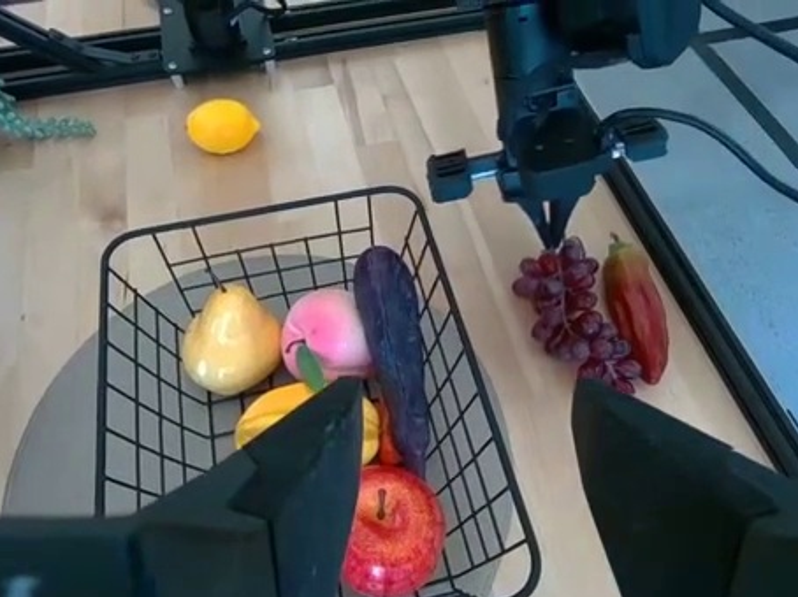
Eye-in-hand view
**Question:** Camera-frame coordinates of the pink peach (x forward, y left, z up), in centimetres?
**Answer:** (41.9, 5.8, -0.4)

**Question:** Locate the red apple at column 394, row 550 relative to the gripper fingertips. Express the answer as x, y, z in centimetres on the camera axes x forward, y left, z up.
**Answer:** (22.6, 1.6, -11.9)

